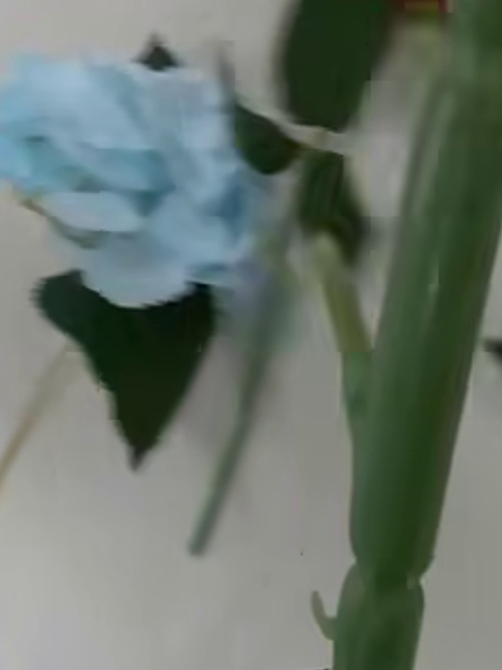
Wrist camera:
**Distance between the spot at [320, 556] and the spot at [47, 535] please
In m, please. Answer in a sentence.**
The Euclidean distance from the spot at [320, 556] to the spot at [47, 535] measures 0.185 metres.

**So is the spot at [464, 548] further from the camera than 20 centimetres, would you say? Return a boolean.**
True

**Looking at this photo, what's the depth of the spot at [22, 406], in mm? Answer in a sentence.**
The spot at [22, 406] has a depth from the camera of 480 millimetres.

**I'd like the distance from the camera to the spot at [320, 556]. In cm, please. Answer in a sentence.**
The distance from the camera to the spot at [320, 556] is 33.2 centimetres.

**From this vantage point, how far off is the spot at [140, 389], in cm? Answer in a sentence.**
Looking through the camera, the spot at [140, 389] is about 32.4 centimetres away.

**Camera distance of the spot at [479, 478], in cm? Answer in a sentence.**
From where the picture was taken, the spot at [479, 478] is about 28.6 centimetres away.

